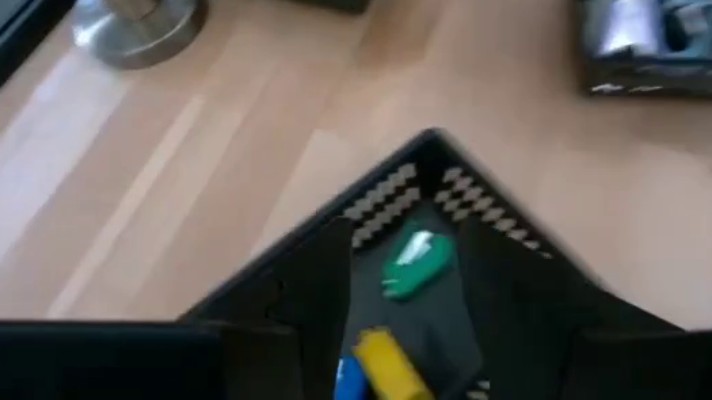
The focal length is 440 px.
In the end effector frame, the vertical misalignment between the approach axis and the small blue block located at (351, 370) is 10.7 centimeters down.
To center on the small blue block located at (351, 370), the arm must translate left.
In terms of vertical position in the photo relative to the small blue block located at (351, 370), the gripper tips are further up.
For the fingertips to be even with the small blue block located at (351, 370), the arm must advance 6.2 centimeters.
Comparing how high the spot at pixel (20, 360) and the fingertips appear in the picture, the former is lower.
